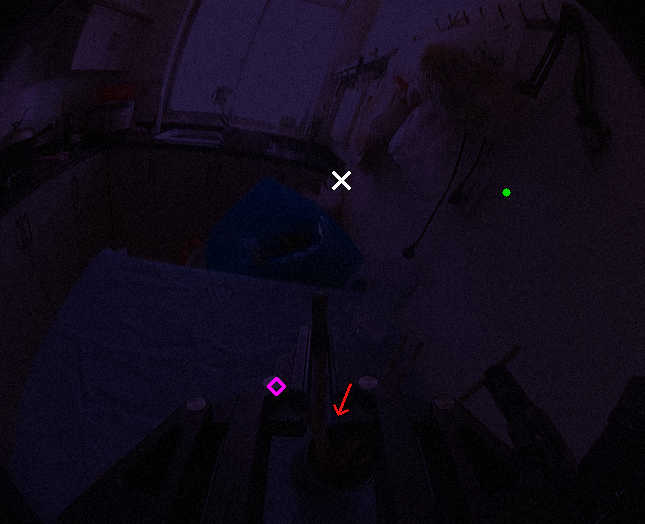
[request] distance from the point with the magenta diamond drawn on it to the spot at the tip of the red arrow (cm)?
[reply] About 2.3 centimetres.
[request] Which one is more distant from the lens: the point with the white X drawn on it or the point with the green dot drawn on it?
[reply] The point with the white X drawn on it.
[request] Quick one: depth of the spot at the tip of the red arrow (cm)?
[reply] About 7.0 centimetres.
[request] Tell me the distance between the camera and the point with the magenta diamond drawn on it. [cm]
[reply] About 7.8 centimetres.
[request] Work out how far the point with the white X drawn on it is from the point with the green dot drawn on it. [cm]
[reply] About 103.6 centimetres.
